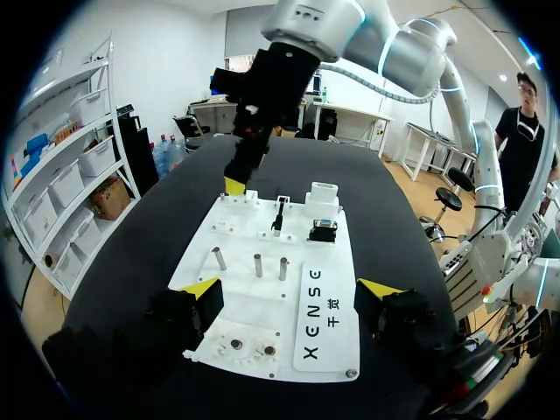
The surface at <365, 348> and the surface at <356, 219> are 24.0 cm apart.
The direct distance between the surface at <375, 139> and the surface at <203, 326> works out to 318.8 cm.
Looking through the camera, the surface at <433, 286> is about 21.8 cm away.
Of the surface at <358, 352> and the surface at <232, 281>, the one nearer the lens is the surface at <358, 352>.
